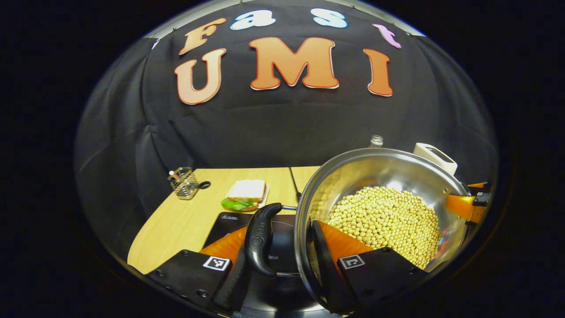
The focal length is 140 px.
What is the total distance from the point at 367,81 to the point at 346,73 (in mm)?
116

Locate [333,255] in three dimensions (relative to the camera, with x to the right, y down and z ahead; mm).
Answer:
(34, 70, 68)

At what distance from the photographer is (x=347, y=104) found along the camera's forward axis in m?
0.547

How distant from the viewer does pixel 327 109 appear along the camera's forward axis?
0.563m

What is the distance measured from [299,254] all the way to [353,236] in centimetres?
9.6

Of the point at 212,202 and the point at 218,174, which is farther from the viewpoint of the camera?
the point at 218,174

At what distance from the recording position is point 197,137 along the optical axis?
0.644 m

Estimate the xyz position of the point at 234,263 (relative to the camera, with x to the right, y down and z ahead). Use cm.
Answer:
(-3.1, 7.4, 6.5)

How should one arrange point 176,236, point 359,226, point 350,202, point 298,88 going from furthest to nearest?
1. point 298,88
2. point 176,236
3. point 350,202
4. point 359,226

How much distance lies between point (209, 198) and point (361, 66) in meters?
0.894

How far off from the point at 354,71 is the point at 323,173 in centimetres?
63.4

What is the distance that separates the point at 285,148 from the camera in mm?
666

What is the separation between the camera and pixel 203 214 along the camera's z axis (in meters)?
0.351

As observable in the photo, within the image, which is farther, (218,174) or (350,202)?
(218,174)

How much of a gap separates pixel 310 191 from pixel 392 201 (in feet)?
0.516

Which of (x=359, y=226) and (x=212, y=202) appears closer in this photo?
(x=359, y=226)

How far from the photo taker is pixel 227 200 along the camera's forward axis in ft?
1.260

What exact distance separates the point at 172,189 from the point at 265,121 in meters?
0.742

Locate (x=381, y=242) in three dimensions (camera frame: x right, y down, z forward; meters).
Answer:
(0.121, 0.112, 0.112)

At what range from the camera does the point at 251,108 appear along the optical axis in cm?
56.8

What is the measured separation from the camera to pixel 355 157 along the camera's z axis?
0.570 ft

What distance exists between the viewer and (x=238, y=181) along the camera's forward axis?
1.486ft

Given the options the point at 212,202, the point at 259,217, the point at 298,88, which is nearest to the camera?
the point at 259,217
